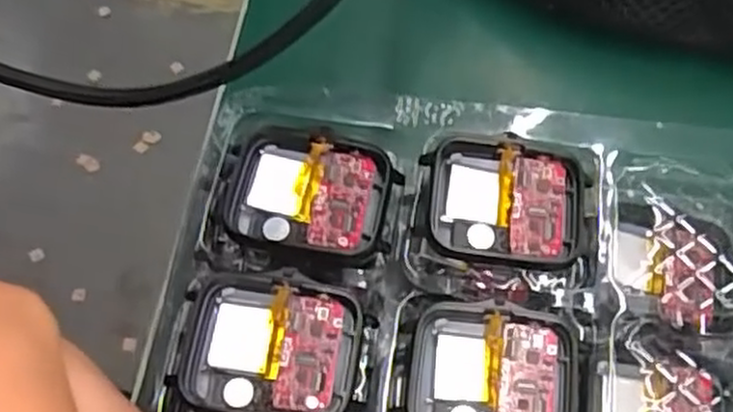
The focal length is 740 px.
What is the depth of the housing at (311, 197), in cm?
20.5
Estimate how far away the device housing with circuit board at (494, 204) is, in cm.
20.6
